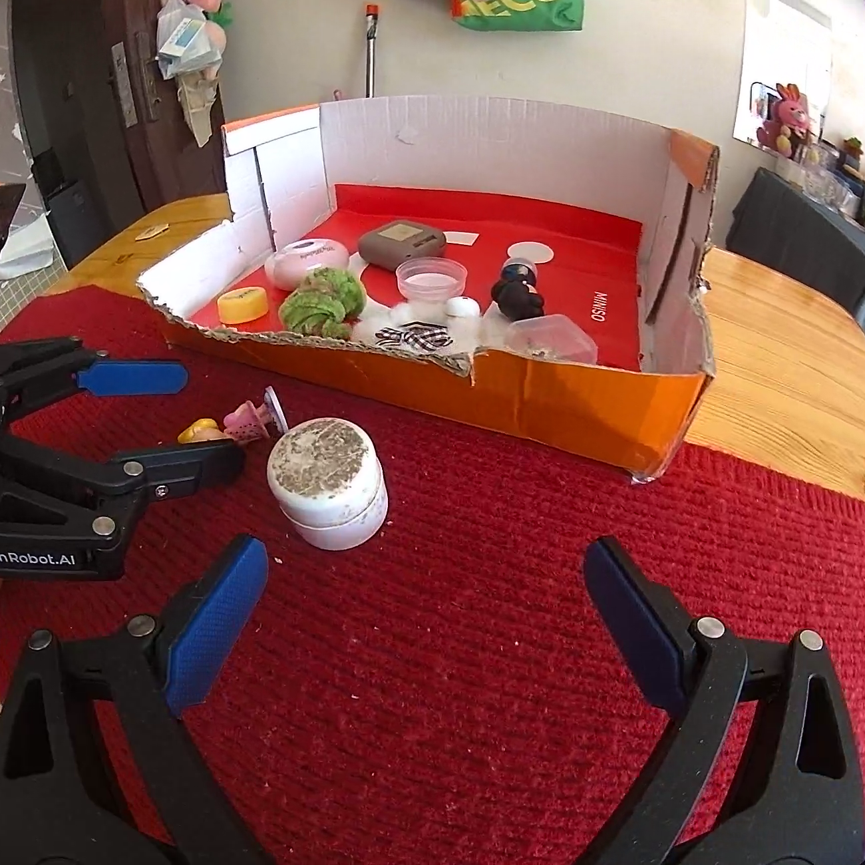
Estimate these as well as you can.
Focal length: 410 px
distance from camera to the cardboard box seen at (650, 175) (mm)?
210 mm
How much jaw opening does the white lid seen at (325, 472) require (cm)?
3.3 cm
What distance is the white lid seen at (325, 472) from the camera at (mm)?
115 mm
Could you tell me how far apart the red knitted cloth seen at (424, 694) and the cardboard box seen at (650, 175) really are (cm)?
31.0 cm
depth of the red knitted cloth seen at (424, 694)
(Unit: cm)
9.9 cm
